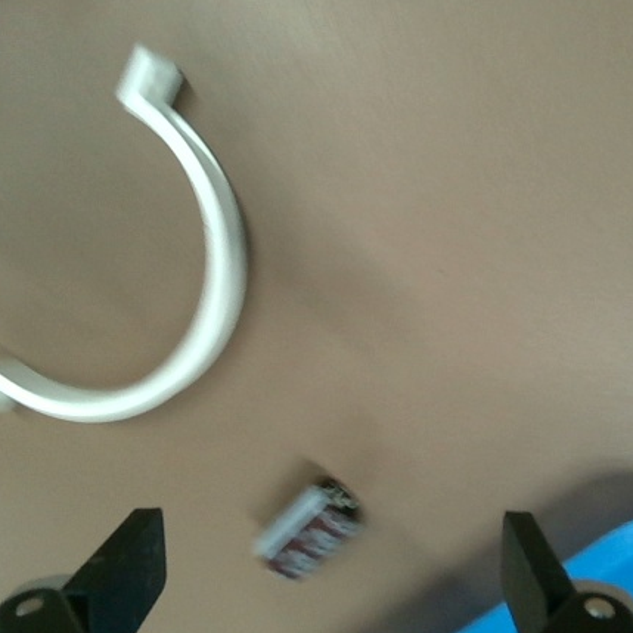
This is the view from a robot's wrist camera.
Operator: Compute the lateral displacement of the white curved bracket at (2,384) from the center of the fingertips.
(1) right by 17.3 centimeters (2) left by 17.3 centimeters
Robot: 2
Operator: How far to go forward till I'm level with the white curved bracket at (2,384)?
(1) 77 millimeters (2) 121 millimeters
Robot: 2
